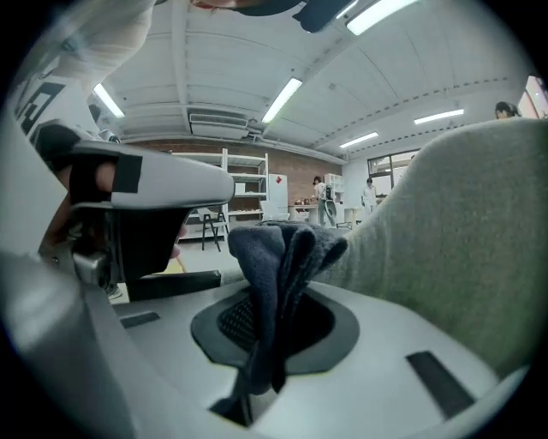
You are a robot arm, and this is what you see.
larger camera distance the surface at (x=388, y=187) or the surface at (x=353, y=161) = The surface at (x=353, y=161)
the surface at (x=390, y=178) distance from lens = 3.65m
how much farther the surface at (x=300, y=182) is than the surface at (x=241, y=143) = 0.95m
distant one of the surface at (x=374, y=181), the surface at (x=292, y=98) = The surface at (x=374, y=181)
